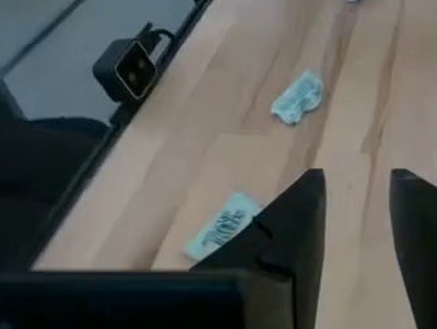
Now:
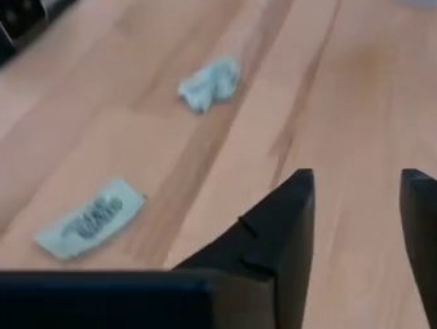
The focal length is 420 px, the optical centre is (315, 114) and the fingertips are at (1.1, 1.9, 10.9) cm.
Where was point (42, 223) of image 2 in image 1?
[186, 237]
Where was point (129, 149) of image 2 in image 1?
[242, 166]
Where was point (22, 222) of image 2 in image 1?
[171, 238]
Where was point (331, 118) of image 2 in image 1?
[415, 109]
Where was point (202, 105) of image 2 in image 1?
[294, 118]
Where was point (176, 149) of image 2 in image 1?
[280, 160]
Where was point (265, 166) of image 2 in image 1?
[360, 163]
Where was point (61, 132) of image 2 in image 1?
[186, 162]
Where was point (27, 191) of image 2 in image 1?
[171, 212]
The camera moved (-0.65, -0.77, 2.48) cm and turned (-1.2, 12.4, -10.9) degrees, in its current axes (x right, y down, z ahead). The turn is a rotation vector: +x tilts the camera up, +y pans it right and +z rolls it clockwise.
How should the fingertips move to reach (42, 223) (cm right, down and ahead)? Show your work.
Same point in image 1: (186, 237)
Lens distortion: small
With the camera's turn undone = (186, 237) rotated by (1.2, -12.4, 10.9) degrees = (56, 201)
Parallax in y = 201 - 223 = -22 px
Pixels from centre = 201 - 114 = 87 px
Depth = (focal length · move down - pixels from centre · move ahead) / parallax = (420 · (-0.77) - 87 · 2.48) / (-22) = (-323.4 - 215.76) / (-22) = -539.16 / (-22) = 24.5 cm
Right of the camera ≈ -16.2 cm
Down from the camera ≈ 6.4 cm
From the fingertips = (right, down, depth) - fingertips = (-16.2, 6.4, 24.5) - (1.1, 1.9, 10.9) = (-17.3, 4.5, 13.6) cm
Between the fingers? no
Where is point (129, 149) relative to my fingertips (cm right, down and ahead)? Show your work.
Same point in image 1: (242, 166)
Lens distortion: small, but the shift is too small to rely on once the turn is undone
Depth by eye ≈ 28.8 cm
Right of the camera = (x - centre x) · depth / focal length = (129 - 315) · 28.8 / 420 = -12.8 cm
Down from the camera = (y - centre y) · depth / focal length = (149 - 114) · 28.8 / 420 = 2.4 cm
From the fingertips = (right, down, depth) - fingertips = (-12.8, 2.4, 28.8) - (1.1, 1.9, 10.9) = (-13.9, 0.5, 17.9) cm
Between the fingers? no
